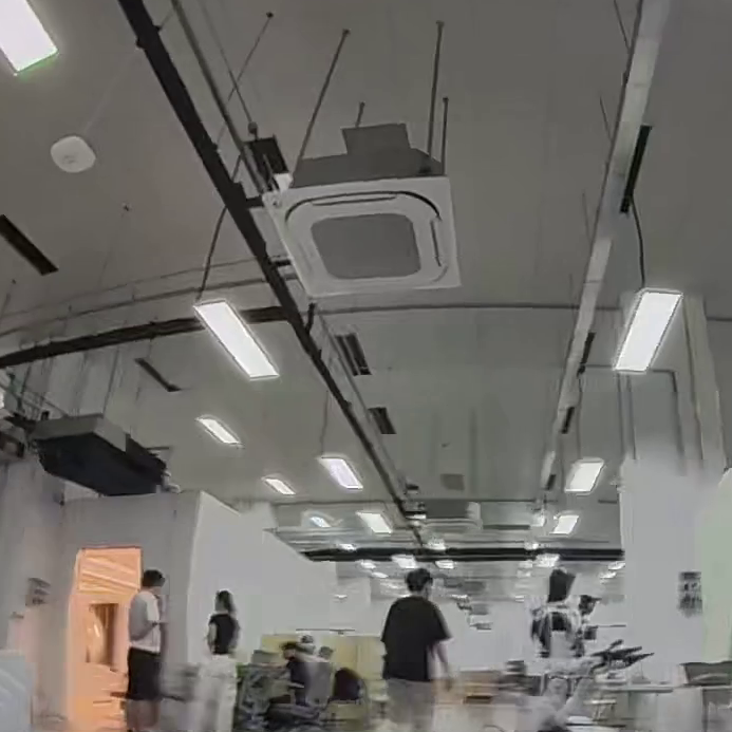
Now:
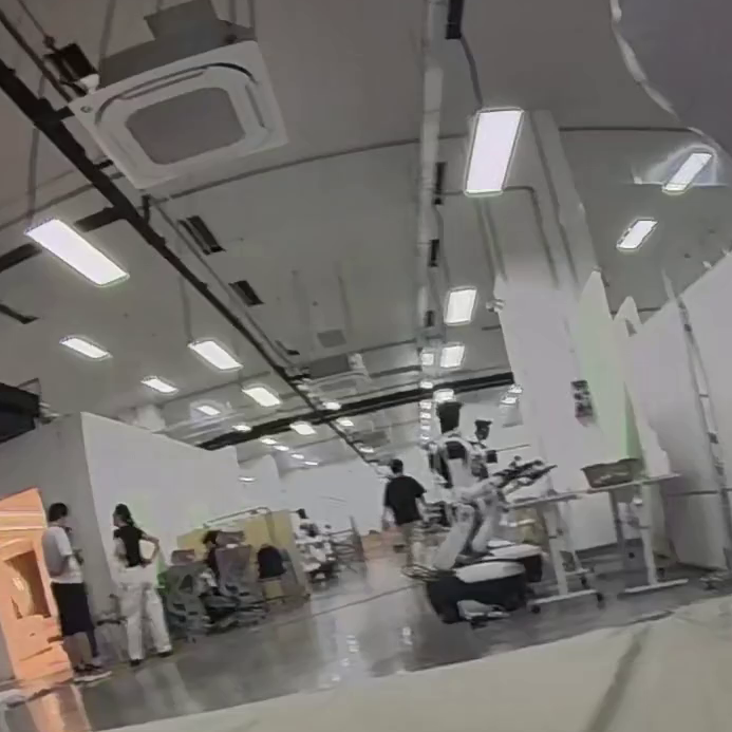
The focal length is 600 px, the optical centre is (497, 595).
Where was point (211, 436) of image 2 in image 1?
[316, 547]
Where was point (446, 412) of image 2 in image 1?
[558, 582]
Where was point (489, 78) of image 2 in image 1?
[655, 258]
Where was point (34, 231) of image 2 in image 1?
[201, 307]
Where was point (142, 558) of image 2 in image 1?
[230, 648]
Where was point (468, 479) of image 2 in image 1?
[566, 652]
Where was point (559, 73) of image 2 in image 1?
[725, 264]
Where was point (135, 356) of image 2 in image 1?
[264, 452]
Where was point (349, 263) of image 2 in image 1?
[485, 413]
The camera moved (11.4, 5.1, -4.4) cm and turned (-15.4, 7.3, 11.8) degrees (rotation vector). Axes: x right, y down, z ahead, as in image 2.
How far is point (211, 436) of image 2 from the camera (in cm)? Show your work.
In image 1: (316, 547)
Lens distortion: too large to triangulate
Depth ≈ 785.2 cm
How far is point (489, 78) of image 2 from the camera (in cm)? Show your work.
In image 1: (655, 258)
Lens distortion: too large to triangulate
Depth ≈ 478.9 cm
